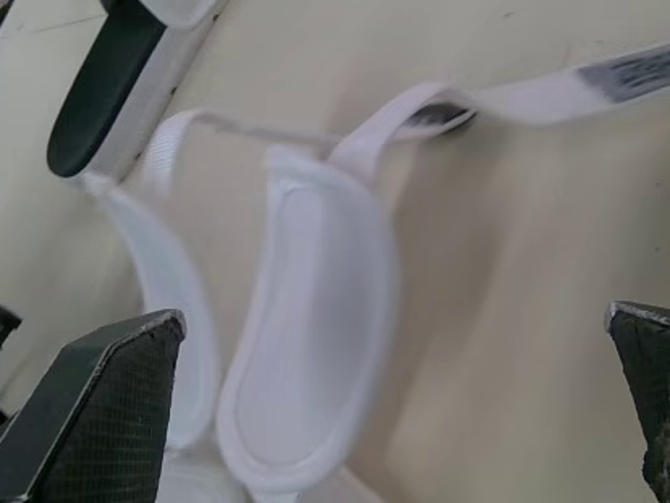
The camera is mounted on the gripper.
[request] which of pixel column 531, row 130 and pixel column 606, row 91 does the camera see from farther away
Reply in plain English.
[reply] Looks like pixel column 531, row 130.
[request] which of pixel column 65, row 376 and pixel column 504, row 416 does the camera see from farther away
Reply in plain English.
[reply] Looks like pixel column 504, row 416.
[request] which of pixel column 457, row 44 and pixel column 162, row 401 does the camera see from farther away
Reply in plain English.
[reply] Looks like pixel column 457, row 44.
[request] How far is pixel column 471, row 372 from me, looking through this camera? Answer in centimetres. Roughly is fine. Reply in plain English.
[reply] 18 centimeters from the camera.
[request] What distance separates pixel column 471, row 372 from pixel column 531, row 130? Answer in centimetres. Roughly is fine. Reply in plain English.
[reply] Roughly 8 centimeters in a straight line.
